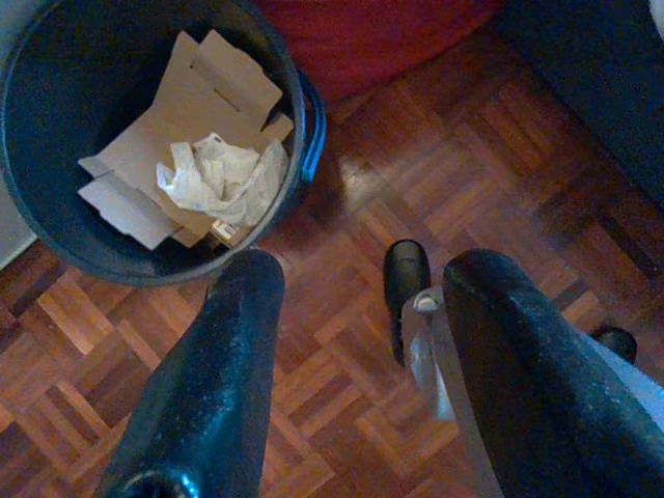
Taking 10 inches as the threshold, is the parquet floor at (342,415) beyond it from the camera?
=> Yes.
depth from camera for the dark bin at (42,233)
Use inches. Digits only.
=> 16.2
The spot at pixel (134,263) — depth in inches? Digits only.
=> 17.9
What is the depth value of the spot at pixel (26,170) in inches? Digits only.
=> 16.8
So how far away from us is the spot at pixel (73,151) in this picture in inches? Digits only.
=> 19.2
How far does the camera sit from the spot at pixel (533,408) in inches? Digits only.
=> 2.4
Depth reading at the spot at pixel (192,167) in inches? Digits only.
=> 20.3
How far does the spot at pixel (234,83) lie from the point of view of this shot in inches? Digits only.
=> 18.9
